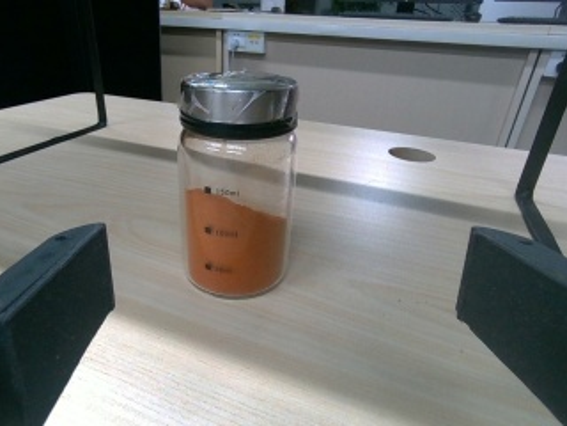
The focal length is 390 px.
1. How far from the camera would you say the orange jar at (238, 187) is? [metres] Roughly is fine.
0.19 metres
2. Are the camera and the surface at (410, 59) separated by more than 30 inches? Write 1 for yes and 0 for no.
1
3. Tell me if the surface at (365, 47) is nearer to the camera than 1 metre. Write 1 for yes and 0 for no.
0
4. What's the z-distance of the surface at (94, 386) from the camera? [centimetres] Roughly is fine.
16 centimetres
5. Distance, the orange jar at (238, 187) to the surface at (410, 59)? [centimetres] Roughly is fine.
161 centimetres
